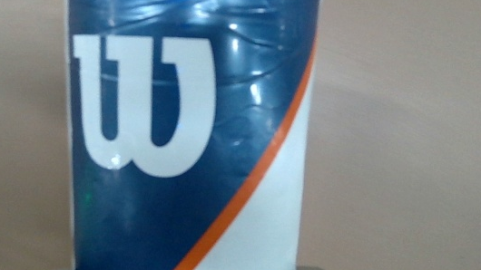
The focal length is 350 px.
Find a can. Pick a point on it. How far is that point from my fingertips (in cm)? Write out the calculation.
Where the fingertips would meet: at (187, 242), depth ≈ 16.4 cm
Can: at (193, 17), depth ≈ 7.7 cm
Forward = object depth - fingertip depth = 7.7 - 16.4 = -8.7 cm
Right of the fingertips ≈ 0.7 cm
Down from the fingertips ≈ -8.1 cm
Straight-line distance = √(forward² + right² + down²) = √((-8.7)² + 0.7² + (-8.1)²) = 11.9 cm
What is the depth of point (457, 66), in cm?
25.5
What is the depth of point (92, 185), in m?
0.09
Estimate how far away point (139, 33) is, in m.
0.08
